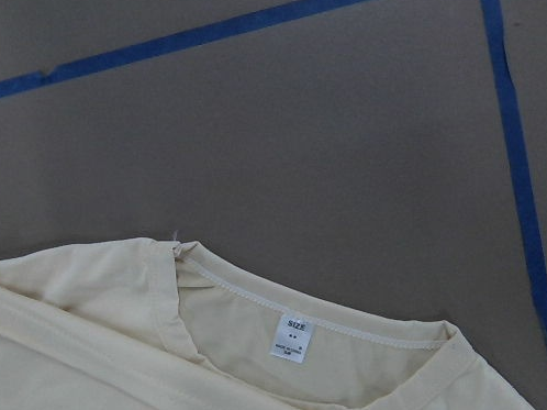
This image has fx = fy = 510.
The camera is 11.8 in above the table.
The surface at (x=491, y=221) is 0.0 in above the table.
